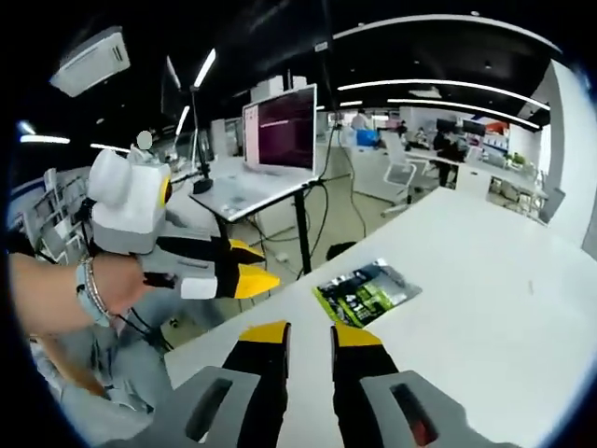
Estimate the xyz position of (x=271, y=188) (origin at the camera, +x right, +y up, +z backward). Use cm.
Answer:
(-9.4, 10.9, -45.6)

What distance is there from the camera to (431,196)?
0.713 metres

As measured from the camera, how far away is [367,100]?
3828 mm

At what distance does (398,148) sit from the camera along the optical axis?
1976 millimetres

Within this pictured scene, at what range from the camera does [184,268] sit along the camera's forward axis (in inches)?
5.19

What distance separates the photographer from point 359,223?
2150 mm

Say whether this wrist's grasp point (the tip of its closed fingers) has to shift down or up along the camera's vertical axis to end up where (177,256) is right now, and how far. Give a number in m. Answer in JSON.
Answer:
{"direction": "up", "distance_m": 0.036}

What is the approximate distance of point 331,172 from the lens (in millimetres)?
3280

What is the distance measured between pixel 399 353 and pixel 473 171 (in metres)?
2.244

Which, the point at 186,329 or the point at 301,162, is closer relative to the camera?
the point at 301,162

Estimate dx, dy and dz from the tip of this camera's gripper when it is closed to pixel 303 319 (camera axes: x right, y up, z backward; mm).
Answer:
(-23, -76, -154)

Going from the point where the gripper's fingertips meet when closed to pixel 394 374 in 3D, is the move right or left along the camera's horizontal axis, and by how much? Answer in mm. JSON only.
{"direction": "right", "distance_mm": 20}

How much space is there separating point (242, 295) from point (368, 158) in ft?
8.853

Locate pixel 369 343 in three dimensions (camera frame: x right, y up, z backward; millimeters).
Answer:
(27, -51, -79)

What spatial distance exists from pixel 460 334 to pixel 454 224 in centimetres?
40.5

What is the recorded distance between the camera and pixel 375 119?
3.947 metres

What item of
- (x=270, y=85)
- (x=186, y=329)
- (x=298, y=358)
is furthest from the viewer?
(x=270, y=85)

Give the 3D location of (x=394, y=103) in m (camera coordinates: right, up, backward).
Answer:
(2.001, 3.156, -3.697)

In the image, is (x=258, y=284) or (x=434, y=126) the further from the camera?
(x=434, y=126)

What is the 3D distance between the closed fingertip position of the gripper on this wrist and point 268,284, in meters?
0.072

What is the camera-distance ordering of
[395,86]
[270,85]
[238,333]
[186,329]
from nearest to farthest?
1. [238,333]
2. [186,329]
3. [270,85]
4. [395,86]

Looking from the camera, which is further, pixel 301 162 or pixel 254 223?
pixel 254 223

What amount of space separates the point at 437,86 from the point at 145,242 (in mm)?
5221

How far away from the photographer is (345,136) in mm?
2751

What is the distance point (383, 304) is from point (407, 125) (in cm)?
497.0

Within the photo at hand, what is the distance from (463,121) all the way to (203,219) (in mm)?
5010

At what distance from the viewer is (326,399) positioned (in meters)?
0.167
